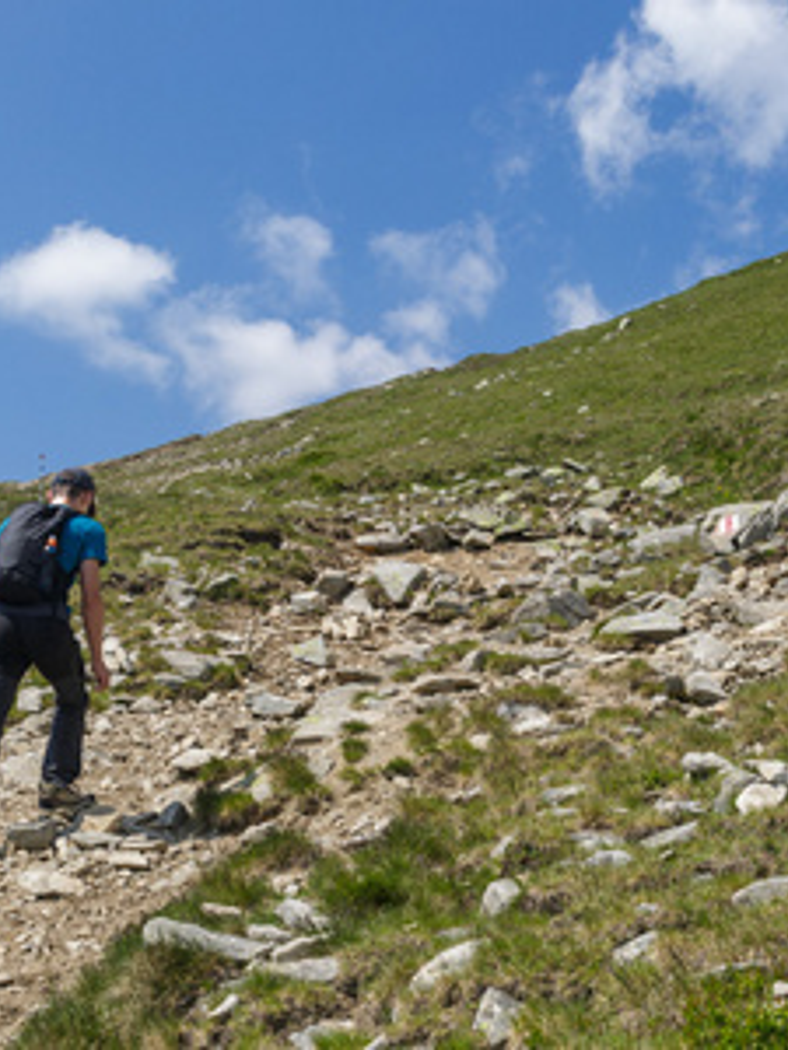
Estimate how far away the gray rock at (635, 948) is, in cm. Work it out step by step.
Edge pixels: (612, 957), (658, 941)
Physical size ≈ 29.9 cm
Size in the image = √((658 − 612)² + (957 − 941)²) = 49 px
Focal length ≈ 940 px
Distance = focal length × physical size / size in the image = 940 × 29.9 / 49 = 573.6 cm
